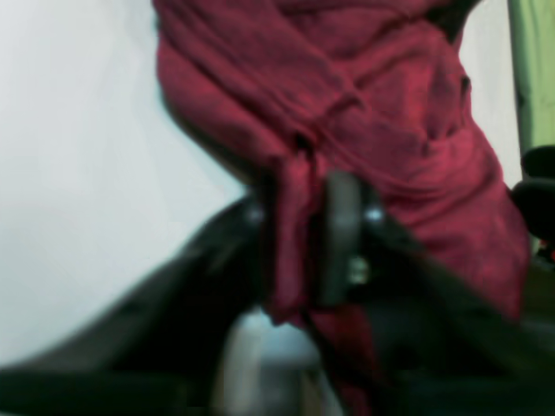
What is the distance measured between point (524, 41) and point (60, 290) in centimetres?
55.7

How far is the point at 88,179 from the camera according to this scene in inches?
3.70

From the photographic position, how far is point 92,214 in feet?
0.309

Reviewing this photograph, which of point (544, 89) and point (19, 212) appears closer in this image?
point (19, 212)

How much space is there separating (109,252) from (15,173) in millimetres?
30

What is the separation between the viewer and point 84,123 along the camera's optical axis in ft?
0.308

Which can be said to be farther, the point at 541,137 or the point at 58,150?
the point at 541,137

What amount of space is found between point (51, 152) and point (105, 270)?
0.035 metres

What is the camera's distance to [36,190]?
8.6 centimetres

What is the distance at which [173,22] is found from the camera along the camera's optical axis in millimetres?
107

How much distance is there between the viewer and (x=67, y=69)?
0.092m

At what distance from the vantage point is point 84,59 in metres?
0.095

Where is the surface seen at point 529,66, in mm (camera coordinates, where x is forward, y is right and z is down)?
(401, 346, -195)

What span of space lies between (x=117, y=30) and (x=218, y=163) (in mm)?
49

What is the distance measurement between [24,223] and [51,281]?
16 millimetres

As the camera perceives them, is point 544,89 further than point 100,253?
Yes

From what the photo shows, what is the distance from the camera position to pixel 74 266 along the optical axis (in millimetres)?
91

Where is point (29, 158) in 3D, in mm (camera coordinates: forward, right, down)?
(85, -63, -13)

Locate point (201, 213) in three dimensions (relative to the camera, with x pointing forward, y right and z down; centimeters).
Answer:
(11.3, -2.6, 0.2)

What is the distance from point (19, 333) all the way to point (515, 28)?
57.0 cm

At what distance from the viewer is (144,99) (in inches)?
4.11
